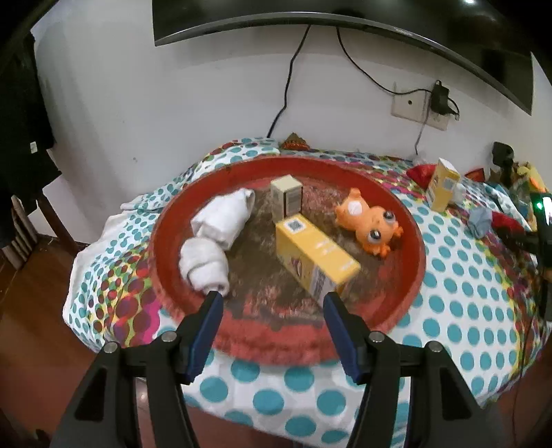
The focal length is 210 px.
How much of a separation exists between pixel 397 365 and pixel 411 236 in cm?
20.7

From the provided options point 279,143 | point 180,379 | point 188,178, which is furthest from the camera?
point 279,143

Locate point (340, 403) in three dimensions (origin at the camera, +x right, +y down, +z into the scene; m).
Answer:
(0.054, 0.133, 0.126)

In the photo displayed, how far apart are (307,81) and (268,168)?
0.234 metres

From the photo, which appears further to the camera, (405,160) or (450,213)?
(405,160)

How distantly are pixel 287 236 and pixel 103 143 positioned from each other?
2.480 feet

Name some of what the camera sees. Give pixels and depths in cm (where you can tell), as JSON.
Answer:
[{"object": "small beige box", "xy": [286, 196], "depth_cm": 23.2}, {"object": "monitor", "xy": [309, 21]}, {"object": "orange toy animal", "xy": [371, 224], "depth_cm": 22.0}, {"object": "yellow box", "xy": [315, 257], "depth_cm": 17.3}, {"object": "round red tray", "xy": [166, 241], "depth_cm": 24.0}]

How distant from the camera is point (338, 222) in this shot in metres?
0.254

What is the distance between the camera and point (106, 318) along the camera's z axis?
292 mm

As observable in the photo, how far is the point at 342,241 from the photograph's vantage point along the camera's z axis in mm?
255

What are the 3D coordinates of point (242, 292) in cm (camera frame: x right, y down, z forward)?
(-3.1, 5.5, 20.8)

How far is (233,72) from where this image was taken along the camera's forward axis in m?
0.364

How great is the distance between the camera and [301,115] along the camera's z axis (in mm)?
426

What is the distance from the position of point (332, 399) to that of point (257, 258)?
0.167 meters

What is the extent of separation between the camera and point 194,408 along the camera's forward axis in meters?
0.132

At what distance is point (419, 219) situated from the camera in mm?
284

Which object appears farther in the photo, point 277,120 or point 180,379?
point 277,120

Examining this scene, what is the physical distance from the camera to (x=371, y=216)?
0.733ft
